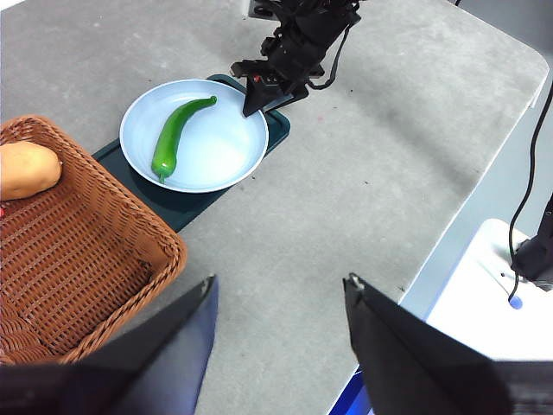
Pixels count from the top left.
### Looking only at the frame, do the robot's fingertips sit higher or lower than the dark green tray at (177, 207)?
lower

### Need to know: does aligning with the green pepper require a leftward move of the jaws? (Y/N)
Y

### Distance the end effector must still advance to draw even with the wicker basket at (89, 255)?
11.7 inches

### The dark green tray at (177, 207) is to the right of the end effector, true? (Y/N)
N

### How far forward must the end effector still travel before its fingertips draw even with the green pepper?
15.4 inches

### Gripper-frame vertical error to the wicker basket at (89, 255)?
down 5.6 inches

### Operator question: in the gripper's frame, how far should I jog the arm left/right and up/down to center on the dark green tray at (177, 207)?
left 5.5 inches, down 4.3 inches

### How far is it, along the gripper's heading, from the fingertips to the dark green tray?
14.5 inches

